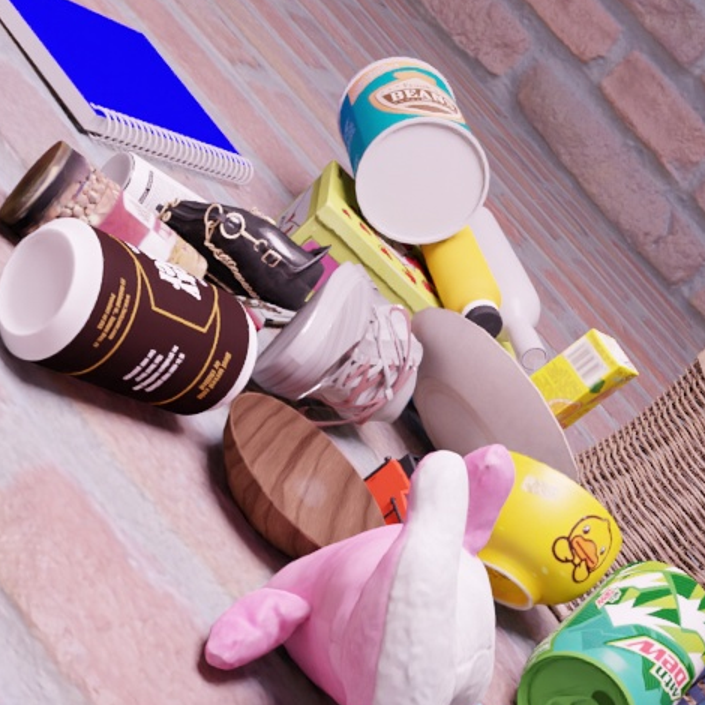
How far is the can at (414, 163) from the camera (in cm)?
107.6
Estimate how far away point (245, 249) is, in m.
0.800
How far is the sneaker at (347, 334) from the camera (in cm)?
88.7
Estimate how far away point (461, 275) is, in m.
1.027
